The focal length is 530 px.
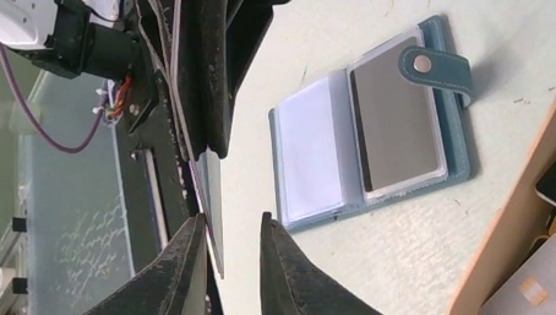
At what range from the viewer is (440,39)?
1.040 ft

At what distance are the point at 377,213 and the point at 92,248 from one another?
1.522 ft

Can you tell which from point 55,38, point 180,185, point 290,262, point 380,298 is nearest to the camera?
point 290,262

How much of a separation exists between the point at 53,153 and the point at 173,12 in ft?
2.705

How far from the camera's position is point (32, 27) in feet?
1.751

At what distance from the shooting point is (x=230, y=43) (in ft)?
0.604

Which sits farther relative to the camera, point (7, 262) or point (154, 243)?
point (7, 262)

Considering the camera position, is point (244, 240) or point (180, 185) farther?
point (180, 185)

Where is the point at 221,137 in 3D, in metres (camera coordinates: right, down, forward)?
(-0.016, -0.005, 0.148)

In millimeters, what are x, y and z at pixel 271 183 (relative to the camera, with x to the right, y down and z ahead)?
(-6, 21, 422)

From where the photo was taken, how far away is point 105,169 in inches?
27.05

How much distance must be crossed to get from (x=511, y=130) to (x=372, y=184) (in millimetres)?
85

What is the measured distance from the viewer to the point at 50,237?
81.7 cm

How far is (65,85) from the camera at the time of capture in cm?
89.8

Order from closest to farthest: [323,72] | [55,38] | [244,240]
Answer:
[323,72], [244,240], [55,38]

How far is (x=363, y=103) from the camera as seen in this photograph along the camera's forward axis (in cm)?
35.0

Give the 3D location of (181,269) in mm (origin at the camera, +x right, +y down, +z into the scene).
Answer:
(-19, 22, 104)

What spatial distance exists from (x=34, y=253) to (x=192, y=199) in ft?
1.670

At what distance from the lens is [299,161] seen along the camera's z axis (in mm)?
380

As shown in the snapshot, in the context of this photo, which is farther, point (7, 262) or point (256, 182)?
point (7, 262)

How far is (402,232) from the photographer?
0.320 m

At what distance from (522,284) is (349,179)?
13.1 cm

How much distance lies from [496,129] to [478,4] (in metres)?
0.075
